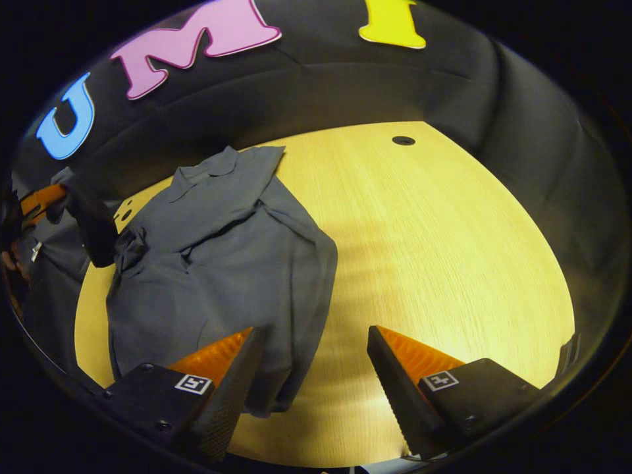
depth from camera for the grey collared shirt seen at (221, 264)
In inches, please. Somewhere near 10.5 inches.
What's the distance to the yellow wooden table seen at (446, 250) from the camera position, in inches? It's about 8.9 inches away.
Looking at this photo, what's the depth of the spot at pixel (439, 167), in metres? Approximately 0.333 metres.
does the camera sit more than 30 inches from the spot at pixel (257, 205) no
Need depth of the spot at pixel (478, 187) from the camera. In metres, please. 0.279 metres from the camera.
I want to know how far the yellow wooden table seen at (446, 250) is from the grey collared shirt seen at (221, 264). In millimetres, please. Somewhere around 297 millimetres.
